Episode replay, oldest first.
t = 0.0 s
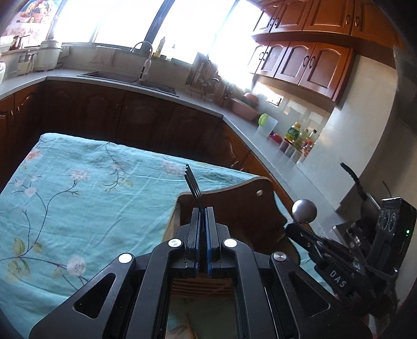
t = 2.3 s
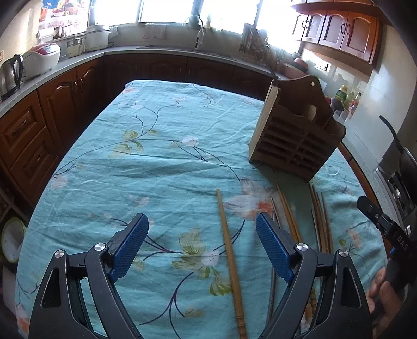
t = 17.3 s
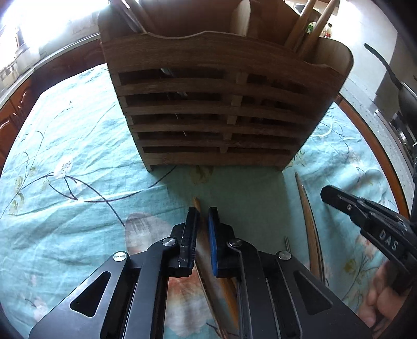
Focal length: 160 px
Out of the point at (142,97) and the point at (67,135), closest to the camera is the point at (142,97).
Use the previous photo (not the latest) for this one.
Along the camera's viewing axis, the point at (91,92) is 90.8 cm out.
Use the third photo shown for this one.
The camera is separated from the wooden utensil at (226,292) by 9.4 cm.
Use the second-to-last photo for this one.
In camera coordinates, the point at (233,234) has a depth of 18.1 cm.
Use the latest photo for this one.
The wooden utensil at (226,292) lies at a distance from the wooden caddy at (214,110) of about 12.8 cm.
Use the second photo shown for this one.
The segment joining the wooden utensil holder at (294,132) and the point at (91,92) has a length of 132.1 cm.
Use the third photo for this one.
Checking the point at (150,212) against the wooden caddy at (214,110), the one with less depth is the wooden caddy at (214,110).
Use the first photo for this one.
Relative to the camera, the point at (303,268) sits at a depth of 29.1 cm.
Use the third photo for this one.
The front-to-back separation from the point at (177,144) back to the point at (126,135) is 5.0 cm.
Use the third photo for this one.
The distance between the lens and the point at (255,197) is 13.8 cm.
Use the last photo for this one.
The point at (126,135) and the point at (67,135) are 10.0 cm apart.
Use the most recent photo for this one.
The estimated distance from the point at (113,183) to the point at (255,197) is 13.2 cm.
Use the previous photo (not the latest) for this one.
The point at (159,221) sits 17.6 cm from the camera.
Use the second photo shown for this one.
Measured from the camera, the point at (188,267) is 14.6 cm away.
